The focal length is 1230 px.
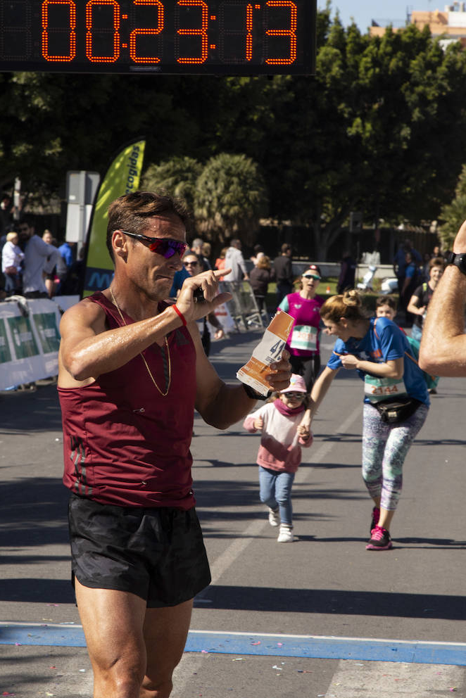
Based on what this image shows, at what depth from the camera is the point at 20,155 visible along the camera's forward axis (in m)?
32.1

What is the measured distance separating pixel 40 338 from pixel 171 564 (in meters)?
14.2

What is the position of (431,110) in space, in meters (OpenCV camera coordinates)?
(9.53, -11.41, 59.08)

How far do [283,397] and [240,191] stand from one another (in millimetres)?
37183

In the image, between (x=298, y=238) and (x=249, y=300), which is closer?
(x=249, y=300)

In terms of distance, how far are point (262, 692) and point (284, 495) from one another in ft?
10.7

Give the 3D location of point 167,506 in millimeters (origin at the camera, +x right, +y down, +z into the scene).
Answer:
(-194, 468, 3666)

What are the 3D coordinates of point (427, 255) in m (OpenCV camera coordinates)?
(9.98, -4.78, 63.15)

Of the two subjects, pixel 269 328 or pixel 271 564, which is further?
pixel 271 564

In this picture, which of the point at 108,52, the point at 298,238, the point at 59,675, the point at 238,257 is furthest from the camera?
the point at 298,238

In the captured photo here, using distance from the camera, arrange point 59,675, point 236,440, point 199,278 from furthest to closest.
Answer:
point 236,440, point 59,675, point 199,278

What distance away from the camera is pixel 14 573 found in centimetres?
747

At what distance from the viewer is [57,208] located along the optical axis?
53.6 metres

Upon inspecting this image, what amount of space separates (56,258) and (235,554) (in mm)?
14221

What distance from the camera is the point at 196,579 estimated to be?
3726 millimetres

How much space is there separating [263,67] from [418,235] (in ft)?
229

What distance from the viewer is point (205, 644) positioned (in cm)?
605

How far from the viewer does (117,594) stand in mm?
3462

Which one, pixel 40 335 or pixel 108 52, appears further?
pixel 40 335

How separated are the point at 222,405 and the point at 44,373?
45.1 ft

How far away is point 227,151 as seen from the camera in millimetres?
50038

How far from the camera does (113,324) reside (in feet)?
12.2

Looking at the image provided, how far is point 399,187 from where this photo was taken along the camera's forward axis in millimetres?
60908
